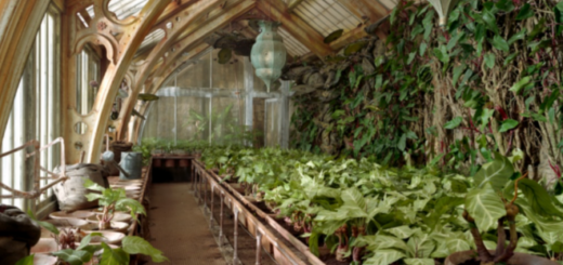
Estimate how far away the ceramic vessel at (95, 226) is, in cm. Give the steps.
Edge pixels: (84, 225), (128, 227)
Physical size: about 24.9 cm
Size in pixels = sqrt((128 - 84)^2 + (227 - 225)^2) = 44 px
Focal length: about 470 px
Distance = focal length * physical size / size in pixels = 470 * 24.9 / 44 = 266.0 cm
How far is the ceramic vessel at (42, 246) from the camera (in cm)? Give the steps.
Edge pixels: (31, 248), (57, 248)
Physical size: about 11.3 cm
Size in pixels = 57 - 31 = 26 px
Distance = focal length * physical size / size in pixels = 470 * 11.3 / 26 = 204.3 cm
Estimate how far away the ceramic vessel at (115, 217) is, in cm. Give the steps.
Edge pixels: (88, 216), (132, 218)
Physical size: about 27.1 cm
Size in pixels = sqrt((132 - 88)^2 + (218 - 216)^2) = 44 px
Distance = focal length * physical size / size in pixels = 470 * 27.1 / 44 = 289.5 cm
